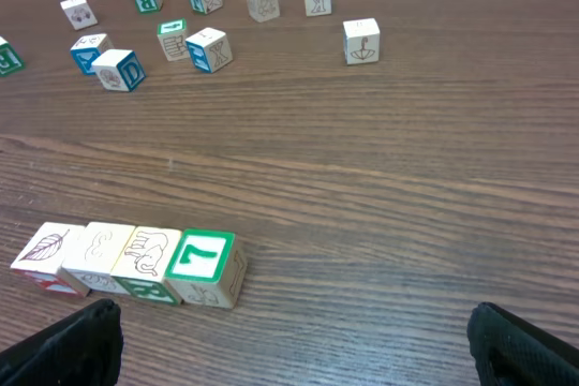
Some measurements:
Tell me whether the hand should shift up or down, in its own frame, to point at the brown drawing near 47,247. Down.
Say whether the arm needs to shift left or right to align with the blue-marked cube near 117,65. Left.
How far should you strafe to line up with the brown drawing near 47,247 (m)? 0.143m left.
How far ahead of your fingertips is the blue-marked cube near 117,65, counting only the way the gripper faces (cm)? 27.4cm.
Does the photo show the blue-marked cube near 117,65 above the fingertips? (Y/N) Y.
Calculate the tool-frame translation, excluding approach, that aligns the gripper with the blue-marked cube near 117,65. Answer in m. 0.178m left, 0.043m up.
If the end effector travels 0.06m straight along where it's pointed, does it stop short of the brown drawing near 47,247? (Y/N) Y.
